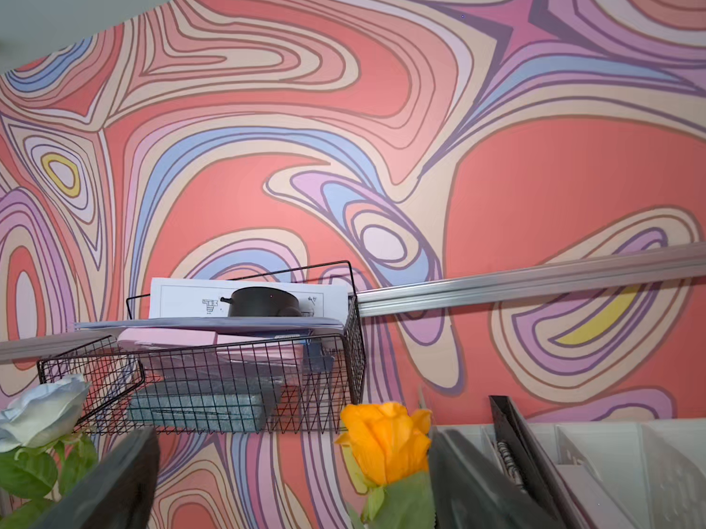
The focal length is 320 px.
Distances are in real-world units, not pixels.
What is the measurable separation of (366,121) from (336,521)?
570mm

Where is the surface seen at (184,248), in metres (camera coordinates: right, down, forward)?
(-0.288, -0.025, 0.501)

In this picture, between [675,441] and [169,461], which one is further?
[169,461]

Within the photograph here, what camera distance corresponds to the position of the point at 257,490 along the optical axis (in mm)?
507

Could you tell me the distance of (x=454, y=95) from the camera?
0.451 m

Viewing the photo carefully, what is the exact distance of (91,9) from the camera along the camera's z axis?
0.449 meters

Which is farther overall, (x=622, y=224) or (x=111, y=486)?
(x=622, y=224)

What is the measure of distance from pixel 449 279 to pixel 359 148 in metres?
0.212

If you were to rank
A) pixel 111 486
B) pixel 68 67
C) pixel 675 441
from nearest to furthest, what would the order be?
pixel 111 486
pixel 675 441
pixel 68 67

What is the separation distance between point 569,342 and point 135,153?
70.5 centimetres

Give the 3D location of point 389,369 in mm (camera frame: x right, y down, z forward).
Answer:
(48, 143, 478)

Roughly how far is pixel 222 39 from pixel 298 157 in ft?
0.729

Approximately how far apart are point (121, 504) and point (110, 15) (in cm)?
69.0

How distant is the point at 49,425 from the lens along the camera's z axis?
25.2 centimetres

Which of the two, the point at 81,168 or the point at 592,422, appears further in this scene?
the point at 81,168

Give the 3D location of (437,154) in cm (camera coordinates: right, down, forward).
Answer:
(10.9, -13.9, 45.7)

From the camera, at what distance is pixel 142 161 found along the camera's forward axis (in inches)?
19.64

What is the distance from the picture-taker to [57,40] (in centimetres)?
48.0

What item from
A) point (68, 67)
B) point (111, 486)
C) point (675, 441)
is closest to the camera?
point (111, 486)

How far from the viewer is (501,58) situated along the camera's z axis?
1.450 ft

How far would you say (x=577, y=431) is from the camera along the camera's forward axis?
17.19 inches

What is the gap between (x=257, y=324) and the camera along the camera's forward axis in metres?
0.305

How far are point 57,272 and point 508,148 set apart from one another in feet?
2.548
